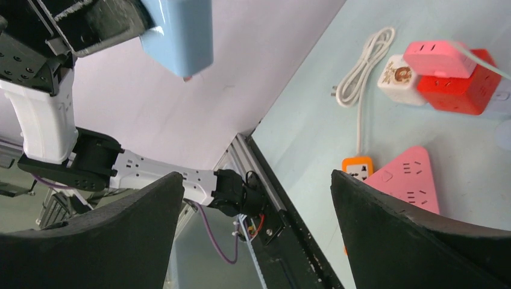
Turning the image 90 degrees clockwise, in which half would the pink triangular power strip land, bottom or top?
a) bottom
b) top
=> a) bottom
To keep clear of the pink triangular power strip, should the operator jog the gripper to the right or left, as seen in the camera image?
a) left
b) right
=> a) left
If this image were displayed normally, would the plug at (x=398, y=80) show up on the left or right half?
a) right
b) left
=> a) right
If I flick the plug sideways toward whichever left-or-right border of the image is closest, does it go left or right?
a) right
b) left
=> a) right
